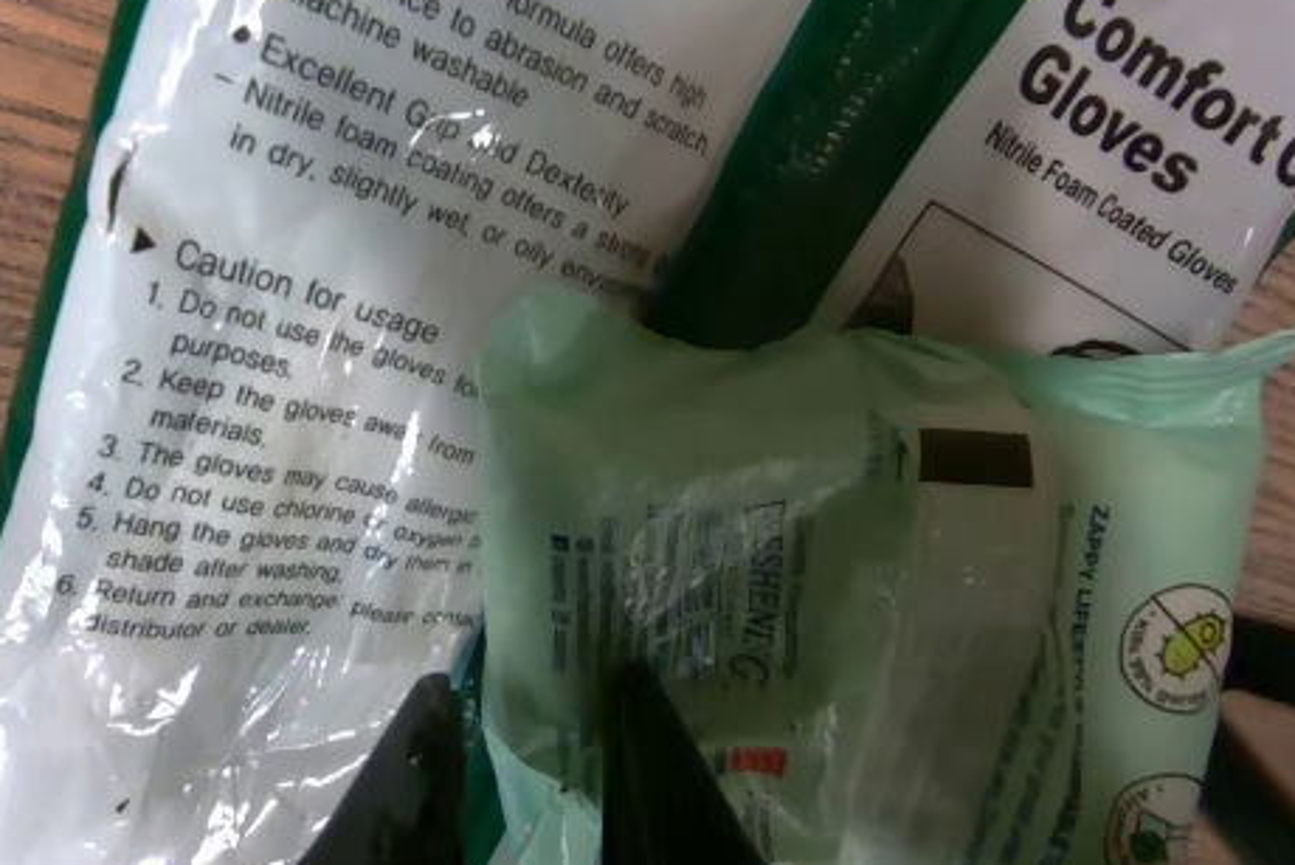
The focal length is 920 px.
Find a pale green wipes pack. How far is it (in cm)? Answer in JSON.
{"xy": [902, 536], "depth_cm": 8.7}
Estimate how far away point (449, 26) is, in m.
0.075
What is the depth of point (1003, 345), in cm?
10.4
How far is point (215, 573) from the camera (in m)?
0.088
